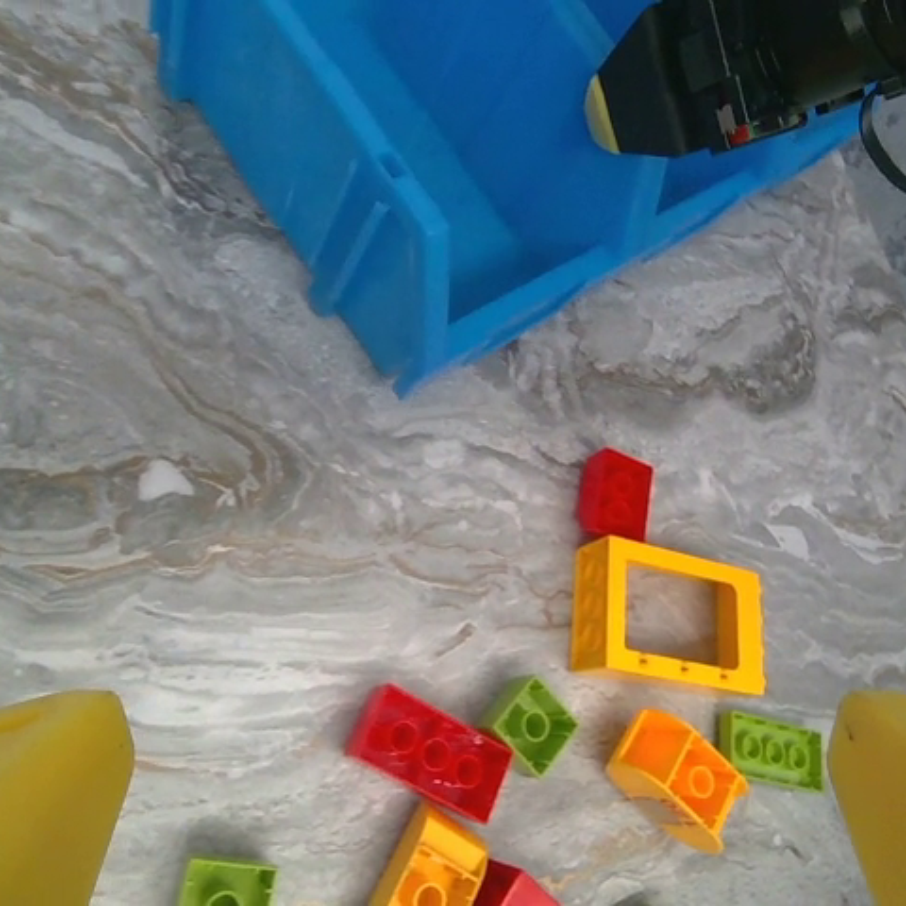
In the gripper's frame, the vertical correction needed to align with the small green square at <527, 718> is 18.0 centimeters down.
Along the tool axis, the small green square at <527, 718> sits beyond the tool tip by 18.2 centimeters.
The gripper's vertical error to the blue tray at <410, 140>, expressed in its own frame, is 5.1 centimeters up.
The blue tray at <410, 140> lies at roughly 42.5 centimeters from the camera.
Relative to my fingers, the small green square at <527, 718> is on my right.
